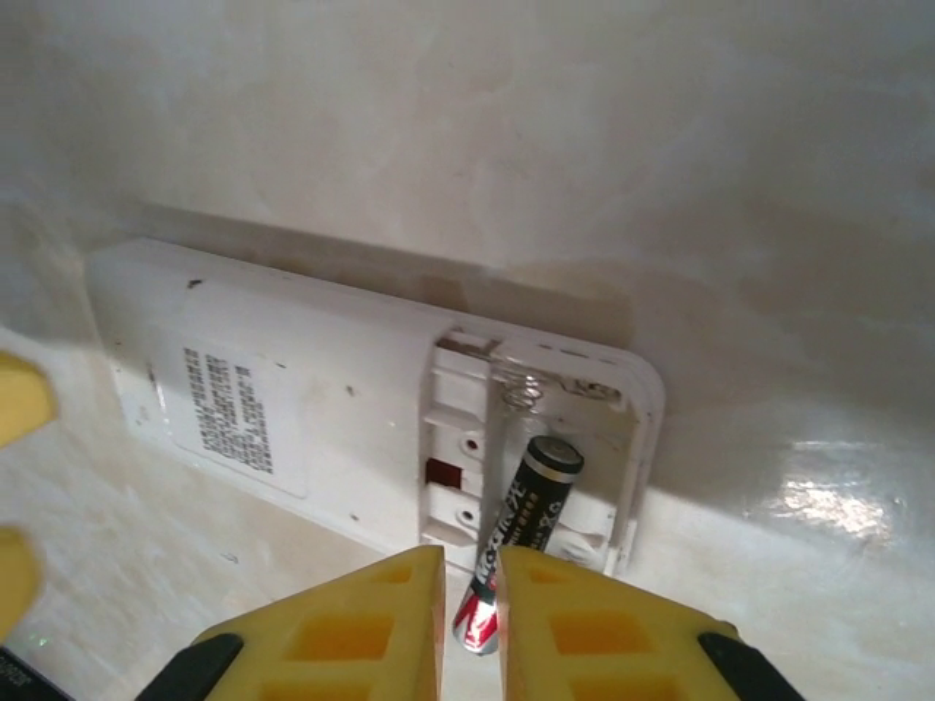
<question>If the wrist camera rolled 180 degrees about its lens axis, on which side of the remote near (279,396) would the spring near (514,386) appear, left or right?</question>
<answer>left</answer>
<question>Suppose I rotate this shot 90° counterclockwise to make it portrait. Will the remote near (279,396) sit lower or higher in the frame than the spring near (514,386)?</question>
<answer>lower</answer>
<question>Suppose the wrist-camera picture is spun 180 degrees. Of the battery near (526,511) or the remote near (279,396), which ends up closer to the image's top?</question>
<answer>the battery</answer>
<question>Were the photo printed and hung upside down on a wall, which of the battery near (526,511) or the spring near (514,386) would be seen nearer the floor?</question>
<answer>the spring</answer>
